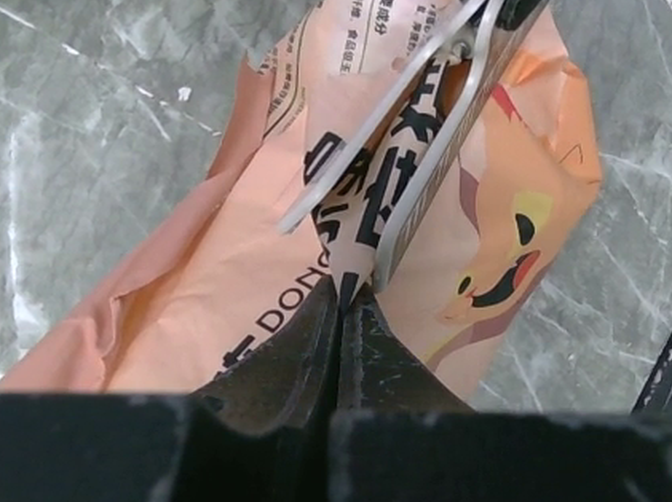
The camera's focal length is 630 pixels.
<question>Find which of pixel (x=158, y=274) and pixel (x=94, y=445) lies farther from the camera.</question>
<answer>Pixel (x=158, y=274)</answer>
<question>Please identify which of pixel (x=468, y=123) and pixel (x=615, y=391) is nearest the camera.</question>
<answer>Pixel (x=468, y=123)</answer>
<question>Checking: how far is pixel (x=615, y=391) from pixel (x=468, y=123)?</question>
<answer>About 18.6 cm</answer>
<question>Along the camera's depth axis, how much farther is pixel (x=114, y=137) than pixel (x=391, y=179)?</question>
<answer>About 15.6 cm</answer>
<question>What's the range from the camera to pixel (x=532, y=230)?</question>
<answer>About 18.4 cm</answer>
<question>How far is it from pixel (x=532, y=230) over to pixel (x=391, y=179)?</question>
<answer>About 6.9 cm</answer>
